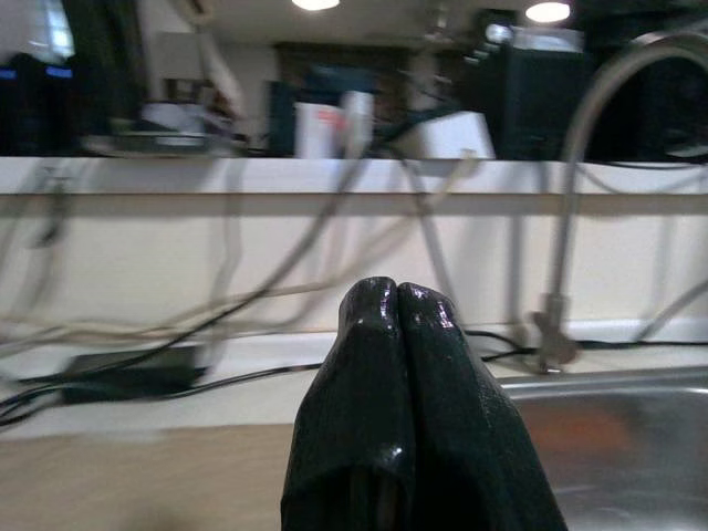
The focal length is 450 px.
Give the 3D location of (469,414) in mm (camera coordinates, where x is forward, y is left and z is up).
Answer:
(61, -15, -20)

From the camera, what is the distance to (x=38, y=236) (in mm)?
471

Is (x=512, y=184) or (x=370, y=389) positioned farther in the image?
(x=512, y=184)

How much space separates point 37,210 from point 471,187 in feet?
1.53

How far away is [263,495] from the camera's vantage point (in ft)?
1.07

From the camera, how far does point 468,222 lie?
20.95 inches

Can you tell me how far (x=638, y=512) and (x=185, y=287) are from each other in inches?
22.63

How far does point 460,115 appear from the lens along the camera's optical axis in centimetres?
45.6

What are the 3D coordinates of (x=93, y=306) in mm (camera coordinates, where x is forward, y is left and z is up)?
(494, 294, -43)

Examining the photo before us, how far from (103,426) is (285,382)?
0.18 m

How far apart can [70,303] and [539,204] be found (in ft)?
1.81

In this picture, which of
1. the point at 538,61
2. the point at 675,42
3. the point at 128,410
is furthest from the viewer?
the point at 538,61

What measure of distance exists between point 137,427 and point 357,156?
1.112 ft

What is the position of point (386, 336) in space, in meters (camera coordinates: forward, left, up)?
(0.074, -0.005, -0.011)

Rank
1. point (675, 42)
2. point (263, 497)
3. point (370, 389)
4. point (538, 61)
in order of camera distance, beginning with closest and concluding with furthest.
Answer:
point (370, 389), point (263, 497), point (675, 42), point (538, 61)

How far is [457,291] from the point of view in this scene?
55.0 cm

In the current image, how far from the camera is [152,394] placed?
45.9 centimetres

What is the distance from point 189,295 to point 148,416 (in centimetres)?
13.4

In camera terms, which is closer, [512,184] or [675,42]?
[675,42]

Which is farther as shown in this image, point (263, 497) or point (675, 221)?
point (675, 221)

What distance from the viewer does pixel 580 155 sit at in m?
0.45

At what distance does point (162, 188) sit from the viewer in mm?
457

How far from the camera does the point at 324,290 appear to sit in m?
0.53
